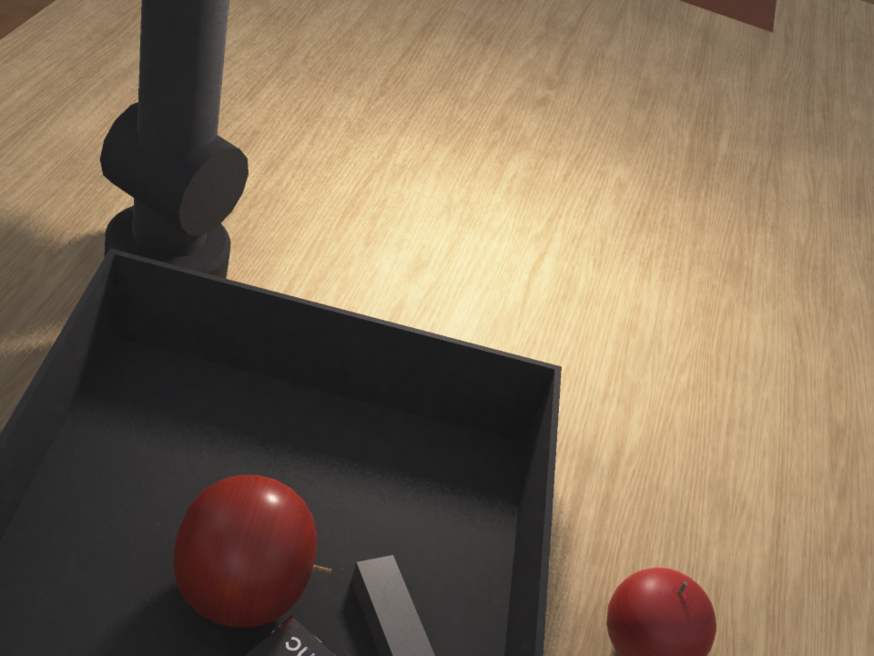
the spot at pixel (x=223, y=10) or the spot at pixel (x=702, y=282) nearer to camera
spot at pixel (x=223, y=10)
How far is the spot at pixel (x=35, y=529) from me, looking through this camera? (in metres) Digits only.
0.637
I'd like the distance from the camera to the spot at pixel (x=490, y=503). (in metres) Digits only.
0.729
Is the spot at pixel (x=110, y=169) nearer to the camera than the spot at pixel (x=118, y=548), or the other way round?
spot at pixel (x=118, y=548)
